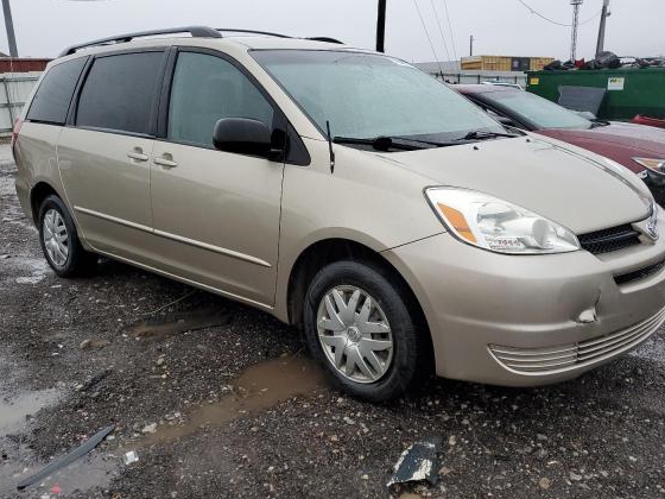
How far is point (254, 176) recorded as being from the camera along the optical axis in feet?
10.7

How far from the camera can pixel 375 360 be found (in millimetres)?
2920

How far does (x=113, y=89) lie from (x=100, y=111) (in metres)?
0.19

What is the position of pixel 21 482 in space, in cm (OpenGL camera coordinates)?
(-123, -93, -255)

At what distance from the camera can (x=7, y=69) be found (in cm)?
1996

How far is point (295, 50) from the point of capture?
147 inches

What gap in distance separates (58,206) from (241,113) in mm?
2131

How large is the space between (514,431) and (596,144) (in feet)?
12.2

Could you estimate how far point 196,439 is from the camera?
2.84m

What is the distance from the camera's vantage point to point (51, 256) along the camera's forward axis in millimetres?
5126

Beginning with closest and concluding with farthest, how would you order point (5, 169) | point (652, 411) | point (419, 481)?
point (419, 481), point (652, 411), point (5, 169)

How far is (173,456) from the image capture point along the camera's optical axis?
2705 millimetres

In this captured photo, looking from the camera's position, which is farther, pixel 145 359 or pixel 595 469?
pixel 145 359

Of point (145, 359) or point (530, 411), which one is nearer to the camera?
point (530, 411)

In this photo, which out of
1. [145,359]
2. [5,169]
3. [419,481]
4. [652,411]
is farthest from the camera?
[5,169]

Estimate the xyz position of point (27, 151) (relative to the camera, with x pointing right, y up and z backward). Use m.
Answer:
(-2.39, 0.77, -5.02)

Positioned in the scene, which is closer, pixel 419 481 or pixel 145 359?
pixel 419 481

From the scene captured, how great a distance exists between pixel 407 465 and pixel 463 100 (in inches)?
97.3

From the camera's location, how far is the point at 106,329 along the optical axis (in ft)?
13.5

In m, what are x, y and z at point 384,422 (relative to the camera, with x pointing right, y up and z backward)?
(0.24, -0.79, -2.91)

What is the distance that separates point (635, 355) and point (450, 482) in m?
1.67

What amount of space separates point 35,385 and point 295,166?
181cm

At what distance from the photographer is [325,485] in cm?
250
